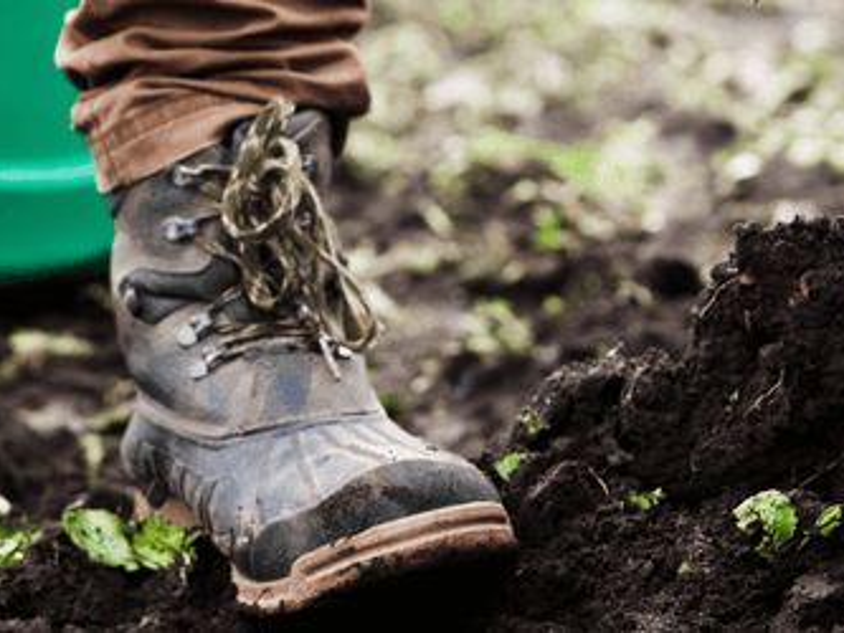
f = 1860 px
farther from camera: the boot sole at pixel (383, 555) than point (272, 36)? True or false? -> False
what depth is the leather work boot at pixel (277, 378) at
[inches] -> Around 33.7 in
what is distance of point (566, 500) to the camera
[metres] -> Around 0.817 m
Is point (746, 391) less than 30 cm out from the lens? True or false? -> False
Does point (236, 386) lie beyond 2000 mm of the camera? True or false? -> False
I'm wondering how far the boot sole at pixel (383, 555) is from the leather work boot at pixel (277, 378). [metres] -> Around 0.129 m
